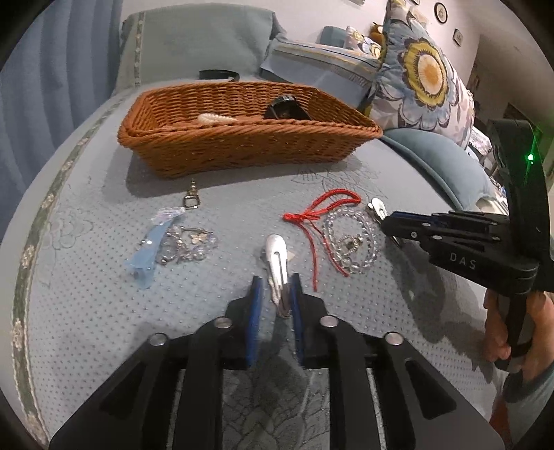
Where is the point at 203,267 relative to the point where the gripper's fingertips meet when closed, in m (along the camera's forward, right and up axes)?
(0.003, -0.048, 0.010)

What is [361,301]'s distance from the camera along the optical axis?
0.134 m

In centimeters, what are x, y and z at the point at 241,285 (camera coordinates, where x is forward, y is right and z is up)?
(13.0, -2.2, -3.5)

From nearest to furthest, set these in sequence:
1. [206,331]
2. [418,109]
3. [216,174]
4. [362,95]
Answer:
[206,331], [216,174], [418,109], [362,95]

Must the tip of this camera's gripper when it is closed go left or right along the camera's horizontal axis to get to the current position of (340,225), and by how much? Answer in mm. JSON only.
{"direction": "right", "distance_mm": 55}

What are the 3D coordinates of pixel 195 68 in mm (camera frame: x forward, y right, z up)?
(741, -383, 759)

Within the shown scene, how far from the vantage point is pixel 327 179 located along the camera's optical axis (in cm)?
22.5

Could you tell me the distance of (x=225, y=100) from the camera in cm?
27.3

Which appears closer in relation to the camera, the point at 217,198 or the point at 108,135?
the point at 217,198

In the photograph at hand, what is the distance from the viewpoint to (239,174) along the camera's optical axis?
20.5 cm

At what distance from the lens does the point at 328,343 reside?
6.7cm

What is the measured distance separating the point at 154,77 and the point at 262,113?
844 mm

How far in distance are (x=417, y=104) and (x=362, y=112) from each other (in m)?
0.148

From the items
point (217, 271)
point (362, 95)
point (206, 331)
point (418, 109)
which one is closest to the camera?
point (206, 331)

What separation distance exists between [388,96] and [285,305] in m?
0.483

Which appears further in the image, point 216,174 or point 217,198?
point 216,174

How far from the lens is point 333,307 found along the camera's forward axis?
5.07 inches

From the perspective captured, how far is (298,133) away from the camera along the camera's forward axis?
171 mm

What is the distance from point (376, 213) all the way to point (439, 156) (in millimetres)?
307

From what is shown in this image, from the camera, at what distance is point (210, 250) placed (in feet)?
0.470

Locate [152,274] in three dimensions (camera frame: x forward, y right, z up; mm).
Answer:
(122, -82, -30)

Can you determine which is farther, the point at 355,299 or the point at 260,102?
the point at 260,102

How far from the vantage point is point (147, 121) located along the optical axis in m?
0.191

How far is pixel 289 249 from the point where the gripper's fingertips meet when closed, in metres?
0.032

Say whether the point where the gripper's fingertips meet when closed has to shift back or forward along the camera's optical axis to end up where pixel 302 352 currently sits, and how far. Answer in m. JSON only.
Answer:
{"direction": "back", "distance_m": 0.067}

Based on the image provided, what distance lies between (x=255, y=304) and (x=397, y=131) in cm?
49.7

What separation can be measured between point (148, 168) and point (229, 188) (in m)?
0.102
